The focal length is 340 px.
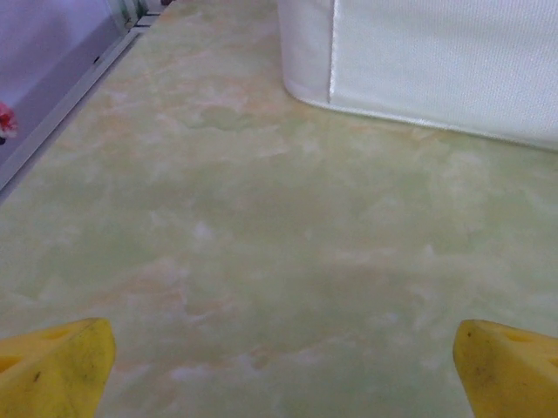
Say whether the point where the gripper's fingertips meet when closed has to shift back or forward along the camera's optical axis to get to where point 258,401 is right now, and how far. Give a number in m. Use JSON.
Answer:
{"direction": "forward", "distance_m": 0.037}

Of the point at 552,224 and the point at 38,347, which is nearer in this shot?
the point at 38,347

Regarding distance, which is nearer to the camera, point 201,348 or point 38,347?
point 38,347

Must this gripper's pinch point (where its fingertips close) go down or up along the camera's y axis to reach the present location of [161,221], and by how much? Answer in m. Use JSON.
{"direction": "up", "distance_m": 0.023}

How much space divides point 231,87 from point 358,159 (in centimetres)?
12.4

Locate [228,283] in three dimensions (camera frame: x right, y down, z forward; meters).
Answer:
(-0.024, 0.036, 0.165)

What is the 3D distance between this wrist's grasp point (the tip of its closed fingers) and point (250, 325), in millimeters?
62

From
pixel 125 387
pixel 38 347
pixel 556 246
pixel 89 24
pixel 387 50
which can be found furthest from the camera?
pixel 89 24

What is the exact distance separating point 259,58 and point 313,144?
12.1 cm

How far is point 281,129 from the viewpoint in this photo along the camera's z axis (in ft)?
0.77

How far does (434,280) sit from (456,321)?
2.0 cm

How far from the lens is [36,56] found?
316 millimetres

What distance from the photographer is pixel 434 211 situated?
0.599 feet

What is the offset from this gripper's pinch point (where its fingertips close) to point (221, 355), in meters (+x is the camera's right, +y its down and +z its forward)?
(-0.025, 0.032, 0.049)

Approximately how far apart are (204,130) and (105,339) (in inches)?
6.86

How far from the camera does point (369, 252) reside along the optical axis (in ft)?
0.56

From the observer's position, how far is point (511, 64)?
0.17m

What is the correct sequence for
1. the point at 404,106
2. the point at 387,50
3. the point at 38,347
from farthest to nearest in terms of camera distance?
1. the point at 404,106
2. the point at 387,50
3. the point at 38,347

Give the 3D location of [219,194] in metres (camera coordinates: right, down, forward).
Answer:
(-0.035, -0.008, 0.201)

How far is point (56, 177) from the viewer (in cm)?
22.1

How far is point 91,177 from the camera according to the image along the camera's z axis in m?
0.22

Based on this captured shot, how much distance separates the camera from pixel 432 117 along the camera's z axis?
0.21m

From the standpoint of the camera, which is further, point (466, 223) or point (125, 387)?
point (466, 223)

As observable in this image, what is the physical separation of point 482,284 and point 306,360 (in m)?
0.09

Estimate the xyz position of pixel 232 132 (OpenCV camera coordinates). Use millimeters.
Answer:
(-32, -52, 236)

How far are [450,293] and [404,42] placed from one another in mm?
134

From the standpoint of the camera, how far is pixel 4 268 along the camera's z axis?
18.0 centimetres
